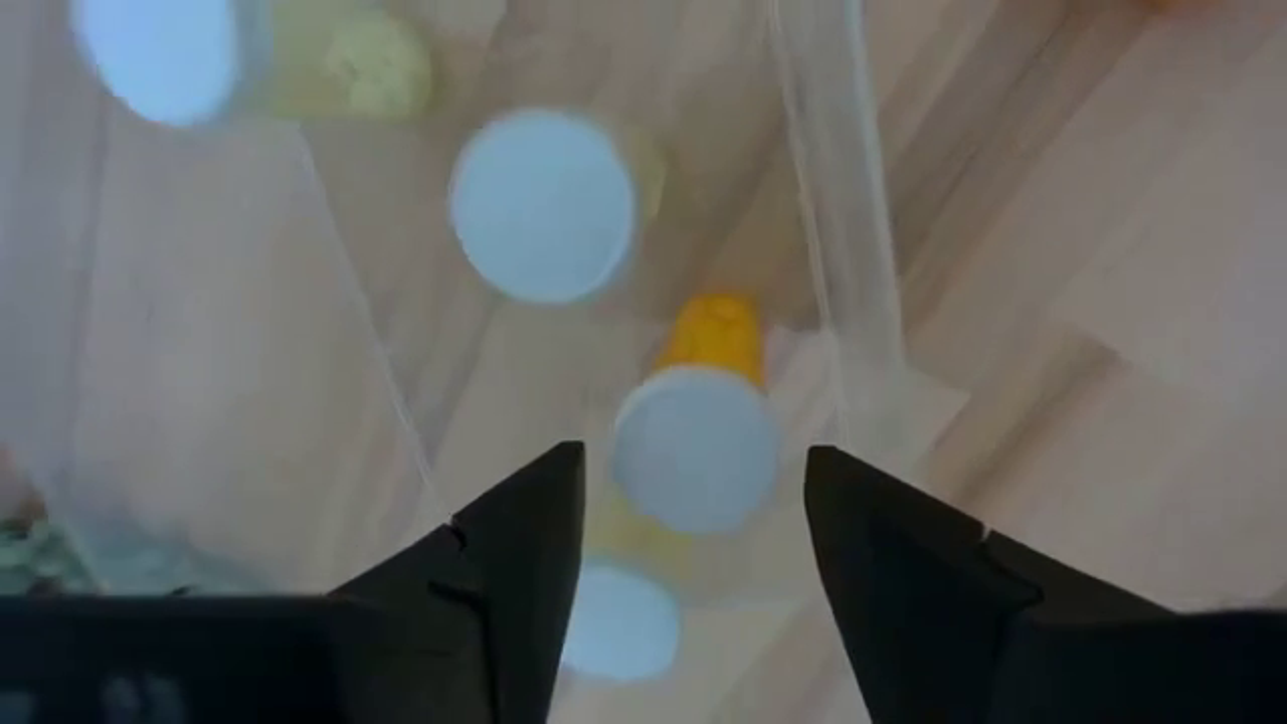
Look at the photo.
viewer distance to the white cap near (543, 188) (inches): 3.5
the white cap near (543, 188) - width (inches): 1.0
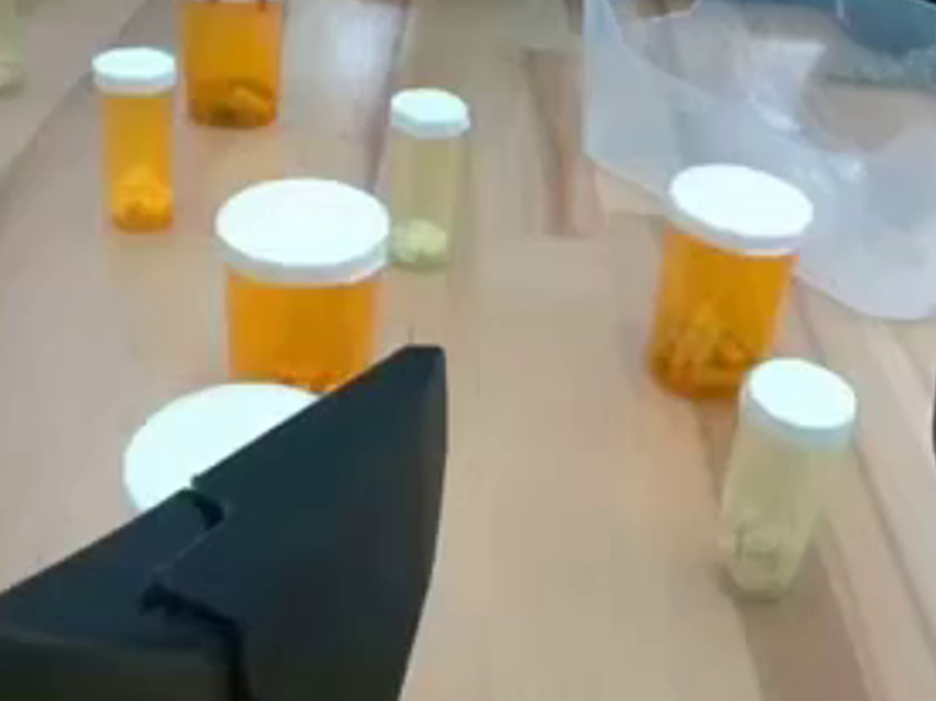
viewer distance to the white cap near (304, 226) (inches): 11.8
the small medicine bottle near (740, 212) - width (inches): 1.6
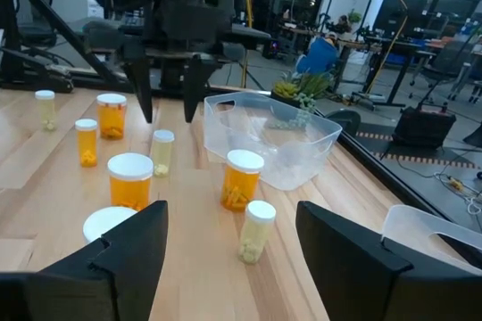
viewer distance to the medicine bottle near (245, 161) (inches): 13.6
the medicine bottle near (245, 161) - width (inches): 1.6
